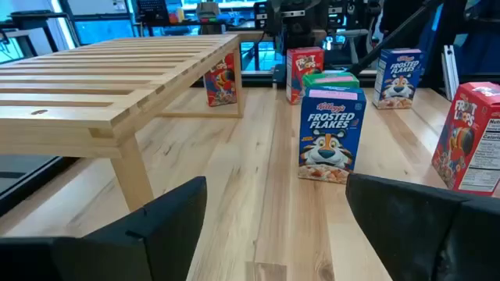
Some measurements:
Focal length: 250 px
Q1. Does the green box seen at (342, 79) appear somewhere other than right of the photo's centre? Answer in JSON.
A1. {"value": "no"}

Q2. Splitting the photo down the middle, which half would be wrong to throw away if the green box seen at (342, 79) is needed, right or left? Answer in JSON.
A2. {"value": "right"}

